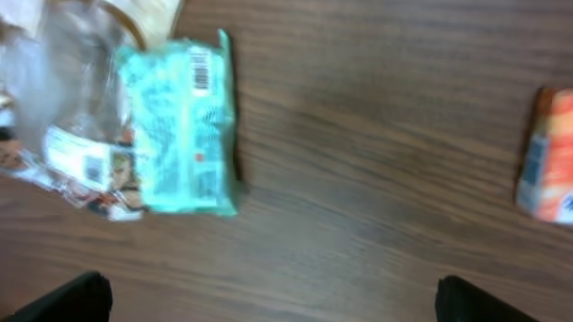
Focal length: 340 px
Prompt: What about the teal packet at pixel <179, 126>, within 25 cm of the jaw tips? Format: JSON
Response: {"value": true}

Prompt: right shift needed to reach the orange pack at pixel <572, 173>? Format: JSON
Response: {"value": true}

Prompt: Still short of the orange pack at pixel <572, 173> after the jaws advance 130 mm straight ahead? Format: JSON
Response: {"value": false}

